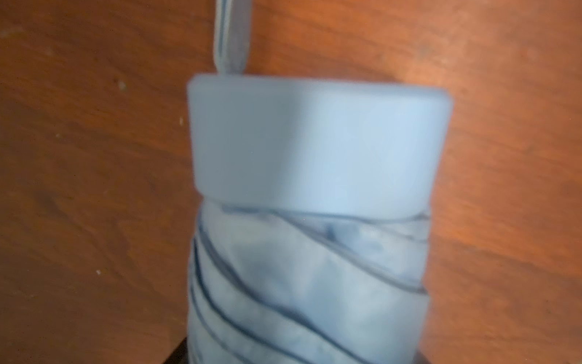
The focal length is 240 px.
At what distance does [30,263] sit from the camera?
0.10m

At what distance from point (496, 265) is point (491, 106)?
5.0 cm

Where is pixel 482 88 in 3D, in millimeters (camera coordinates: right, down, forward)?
(48, -22, 61)

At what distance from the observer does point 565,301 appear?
8.1 centimetres

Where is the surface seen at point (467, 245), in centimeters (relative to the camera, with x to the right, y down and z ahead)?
(5.7, 1.9, 7.7)

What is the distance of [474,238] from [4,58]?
0.15 meters

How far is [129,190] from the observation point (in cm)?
8.2

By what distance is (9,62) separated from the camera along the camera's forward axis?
0.235 ft

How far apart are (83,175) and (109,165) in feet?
0.04

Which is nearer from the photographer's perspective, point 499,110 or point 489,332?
point 499,110

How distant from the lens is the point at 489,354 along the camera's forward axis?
0.09m

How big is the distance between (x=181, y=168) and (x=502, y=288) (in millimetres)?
114

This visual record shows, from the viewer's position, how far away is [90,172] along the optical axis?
82 millimetres

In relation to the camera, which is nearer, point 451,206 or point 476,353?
point 451,206

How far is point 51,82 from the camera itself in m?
0.07

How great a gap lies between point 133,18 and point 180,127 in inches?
1.05

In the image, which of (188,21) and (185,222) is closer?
(188,21)

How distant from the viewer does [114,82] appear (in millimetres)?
70

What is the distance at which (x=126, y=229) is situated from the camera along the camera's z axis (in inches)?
3.49

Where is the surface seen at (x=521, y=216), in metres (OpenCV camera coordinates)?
(0.070, 0.010, 0.072)
